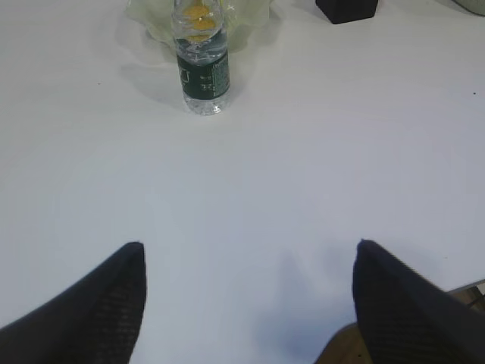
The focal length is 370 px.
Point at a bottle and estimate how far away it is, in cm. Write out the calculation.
Pixel: (198, 19)
Opposite edges: (177, 59), (227, 52)
Span in pixels = √((227 − 177)² + (59 − 52)²) = 50 px
Physical span ≈ 5.5 cm
Depth = focal length × physical span / span in pixels = 370 × 5.5 / 50 = 40.7 cm
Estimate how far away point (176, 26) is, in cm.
38.5
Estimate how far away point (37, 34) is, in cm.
58.5
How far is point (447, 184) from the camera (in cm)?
40.3
